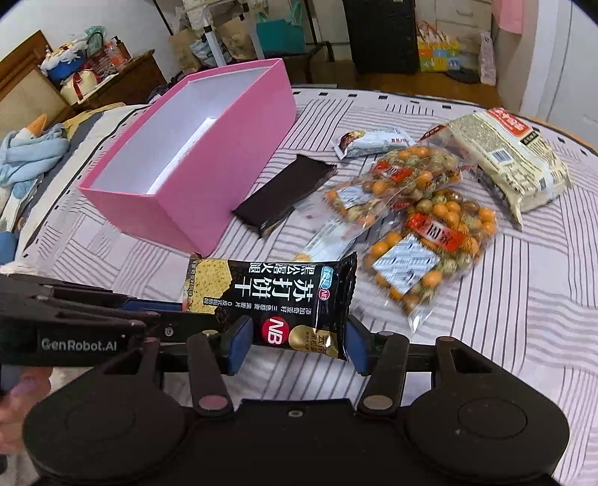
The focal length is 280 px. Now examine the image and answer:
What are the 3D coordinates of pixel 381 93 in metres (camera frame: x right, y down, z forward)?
(0.154, -0.299, 0.418)

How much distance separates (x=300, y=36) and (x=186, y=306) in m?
1.634

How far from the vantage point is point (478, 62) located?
1044 millimetres

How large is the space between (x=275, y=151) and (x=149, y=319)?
32.1 centimetres

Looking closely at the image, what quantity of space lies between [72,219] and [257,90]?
470 millimetres

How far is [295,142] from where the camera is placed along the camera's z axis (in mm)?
379

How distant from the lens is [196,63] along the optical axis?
1.407 metres

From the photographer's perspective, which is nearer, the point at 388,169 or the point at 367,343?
the point at 367,343

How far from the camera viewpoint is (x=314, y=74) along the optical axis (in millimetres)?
1349

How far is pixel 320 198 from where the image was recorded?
31.3 cm

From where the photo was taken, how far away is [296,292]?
0.152 meters

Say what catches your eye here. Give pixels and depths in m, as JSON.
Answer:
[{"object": "flat black packet", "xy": [283, 194], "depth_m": 0.314}, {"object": "beige bag", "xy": [512, 157], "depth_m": 0.232}, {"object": "small white bar", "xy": [373, 140], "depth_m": 0.309}, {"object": "box", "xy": [224, 149], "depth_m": 0.283}]

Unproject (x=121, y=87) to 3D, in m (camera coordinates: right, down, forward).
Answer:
(-0.808, -0.808, 0.929)

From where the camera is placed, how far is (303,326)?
14.6 centimetres

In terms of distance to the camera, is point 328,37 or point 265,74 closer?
point 265,74

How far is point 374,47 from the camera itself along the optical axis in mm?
1110

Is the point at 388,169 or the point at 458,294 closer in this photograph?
the point at 458,294

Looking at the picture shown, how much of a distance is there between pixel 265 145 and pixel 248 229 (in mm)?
127
